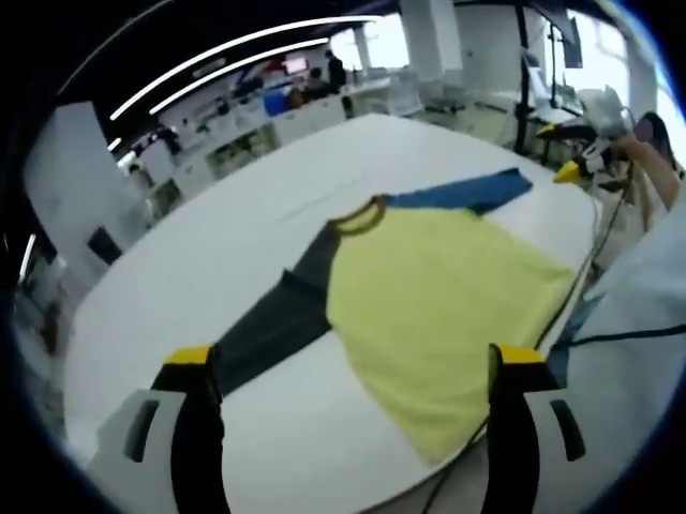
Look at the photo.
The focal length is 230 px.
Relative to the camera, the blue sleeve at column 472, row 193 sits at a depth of 46.2 centimetres.
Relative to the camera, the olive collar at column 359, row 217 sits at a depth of 47.7 centimetres.
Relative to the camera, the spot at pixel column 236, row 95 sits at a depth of 443.5 centimetres.
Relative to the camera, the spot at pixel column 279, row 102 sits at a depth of 196.4 centimetres.
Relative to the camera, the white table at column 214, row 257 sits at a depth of 50.5 centimetres.
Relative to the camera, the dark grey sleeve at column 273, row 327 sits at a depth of 33.7 centimetres.
